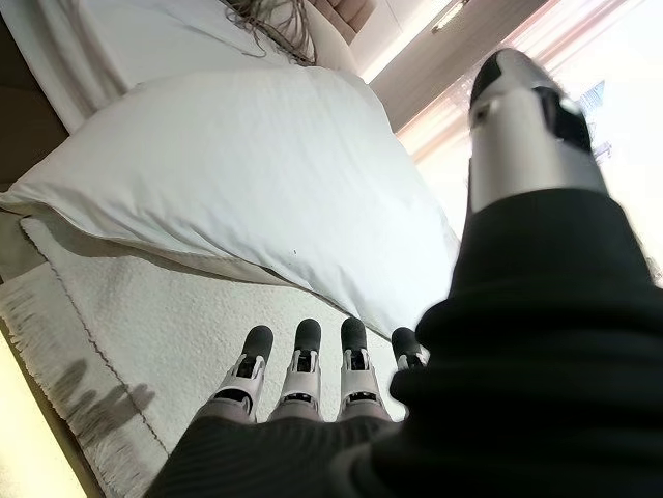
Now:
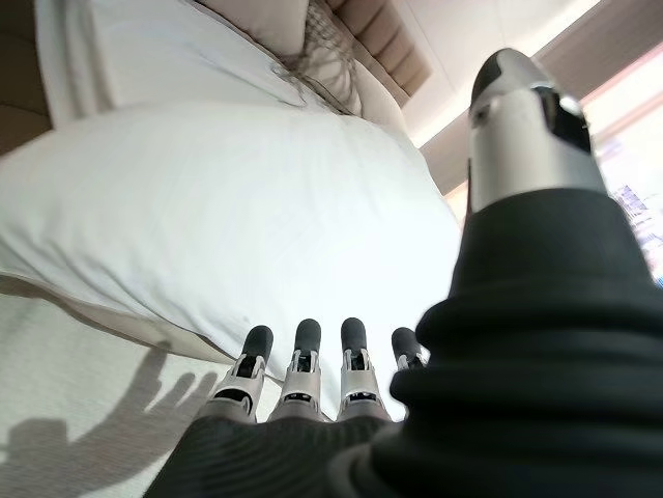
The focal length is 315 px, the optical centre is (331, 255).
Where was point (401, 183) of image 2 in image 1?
[368, 130]
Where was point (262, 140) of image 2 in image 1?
[260, 104]
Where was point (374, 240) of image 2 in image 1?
[358, 184]
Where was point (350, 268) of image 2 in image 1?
[348, 208]
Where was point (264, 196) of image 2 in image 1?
[277, 156]
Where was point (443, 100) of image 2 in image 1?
[388, 34]
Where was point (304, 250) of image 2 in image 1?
[315, 198]
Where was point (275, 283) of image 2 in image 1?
[305, 225]
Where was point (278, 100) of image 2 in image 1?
[242, 52]
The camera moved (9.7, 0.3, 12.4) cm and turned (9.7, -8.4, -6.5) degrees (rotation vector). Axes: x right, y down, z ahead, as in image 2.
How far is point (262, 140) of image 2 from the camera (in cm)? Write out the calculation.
Same point in image 1: (260, 104)
Lens distortion: small
With the camera's turn undone = (260, 104) rotated by (-9.7, 8.4, 6.5) degrees = (323, 163)
Disparity in x = 323 - 262 = 61 px
Pixels from centre = 323 - 331 = -8 px
Depth = (focal length * move right - pixels from centre * move ahead) / disparity = (315 * 9.7 - (-8) * 12.4) / 61 = (3055.5 - (-99.2)) / 61 = 3154.7 / 61 = 51.7 cm
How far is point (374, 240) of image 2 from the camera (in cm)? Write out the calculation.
Same point in image 1: (358, 184)
Lens distortion: small
With the camera's turn undone = (358, 184) rotated by (-9.7, 8.4, 6.5) degrees = (409, 244)
Disparity in x = 409 - 374 = 35 px
Pixels from centre = 409 - 331 = 78 px
Depth = (focal length * move right - pixels from centre * move ahead) / disparity = (315 * 9.7 - 78 * 12.4) / 35 = (3055.5 - 967.2) / 35 = 2088.3 / 35 = 59.7 cm
